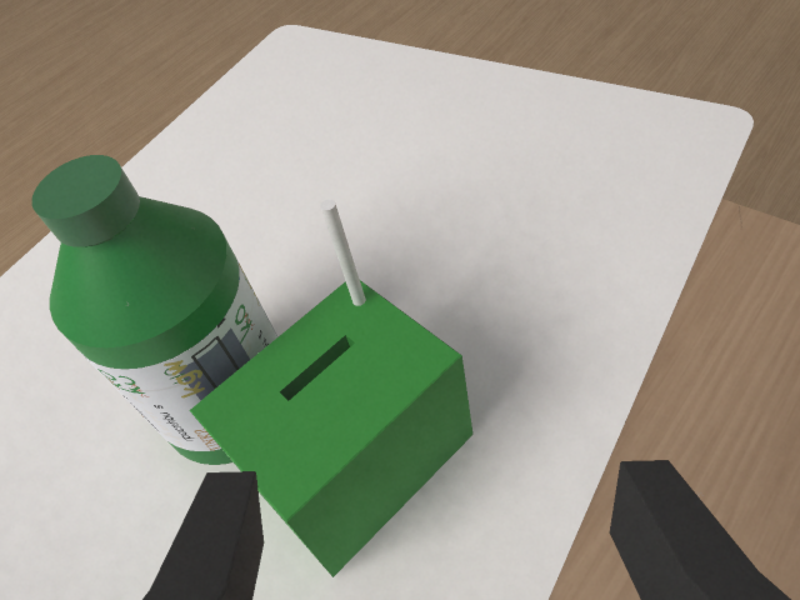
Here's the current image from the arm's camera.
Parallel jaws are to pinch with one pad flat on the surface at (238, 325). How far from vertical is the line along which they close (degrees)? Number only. 90
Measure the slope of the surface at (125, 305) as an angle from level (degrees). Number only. 53
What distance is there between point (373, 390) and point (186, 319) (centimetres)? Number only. 7
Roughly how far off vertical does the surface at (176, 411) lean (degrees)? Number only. 0
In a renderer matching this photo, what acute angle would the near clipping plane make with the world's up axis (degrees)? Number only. 51
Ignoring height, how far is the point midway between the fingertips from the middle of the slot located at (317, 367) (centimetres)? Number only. 10
